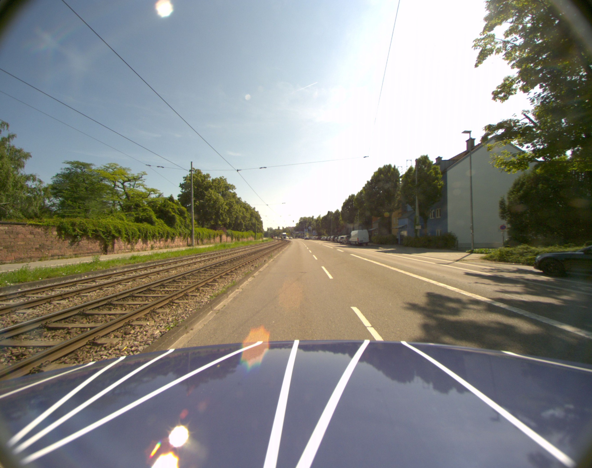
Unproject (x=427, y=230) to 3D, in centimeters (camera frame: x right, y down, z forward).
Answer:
(1604, -77, 2566)

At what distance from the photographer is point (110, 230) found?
15487 millimetres

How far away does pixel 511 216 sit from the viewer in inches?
601

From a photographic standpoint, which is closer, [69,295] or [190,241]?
[69,295]

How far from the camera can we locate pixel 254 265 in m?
12.1

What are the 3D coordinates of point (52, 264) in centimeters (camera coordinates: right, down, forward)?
(-1357, 154, 1153)

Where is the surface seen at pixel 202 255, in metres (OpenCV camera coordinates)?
(-8.26, 1.66, 18.10)

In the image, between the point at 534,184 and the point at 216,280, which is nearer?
the point at 216,280

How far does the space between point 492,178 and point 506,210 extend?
504 inches

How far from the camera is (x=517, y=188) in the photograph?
15006mm

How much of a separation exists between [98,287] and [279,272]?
6759 mm

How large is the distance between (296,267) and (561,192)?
16957 millimetres

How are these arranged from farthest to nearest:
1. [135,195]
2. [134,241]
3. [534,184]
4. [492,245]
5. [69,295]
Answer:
[135,195] → [492,245] → [134,241] → [534,184] → [69,295]

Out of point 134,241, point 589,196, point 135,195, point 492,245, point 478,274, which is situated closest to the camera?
point 478,274

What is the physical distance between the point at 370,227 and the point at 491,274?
43542 mm

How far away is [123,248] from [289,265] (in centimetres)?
1480

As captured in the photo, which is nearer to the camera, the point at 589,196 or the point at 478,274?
the point at 478,274

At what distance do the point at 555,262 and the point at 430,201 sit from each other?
17350 millimetres

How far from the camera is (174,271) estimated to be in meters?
10.4

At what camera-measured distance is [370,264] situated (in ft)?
37.8

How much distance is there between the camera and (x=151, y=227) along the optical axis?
20.4m

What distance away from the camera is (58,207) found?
60624mm

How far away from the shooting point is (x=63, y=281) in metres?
7.59
